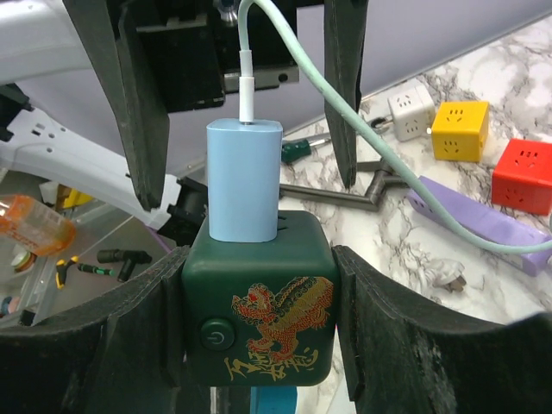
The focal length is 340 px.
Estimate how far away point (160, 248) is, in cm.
64.1
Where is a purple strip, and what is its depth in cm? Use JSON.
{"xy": [471, 216], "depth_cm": 36.9}
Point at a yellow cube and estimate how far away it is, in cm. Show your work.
Pixel: (460, 129)
Edge pixels: (459, 101), (459, 160)
Size in the image = 160 - 101 = 59 px
True size ≈ 8.0 cm
Depth = focal length × true size / size in the image = 340 × 8.0 / 59 = 46.1 cm
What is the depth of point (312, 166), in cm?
59.8
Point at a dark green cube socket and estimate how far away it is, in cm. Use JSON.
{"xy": [257, 315], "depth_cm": 11.6}
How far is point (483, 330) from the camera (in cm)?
4.1
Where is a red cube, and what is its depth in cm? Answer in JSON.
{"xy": [523, 177], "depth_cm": 35.9}
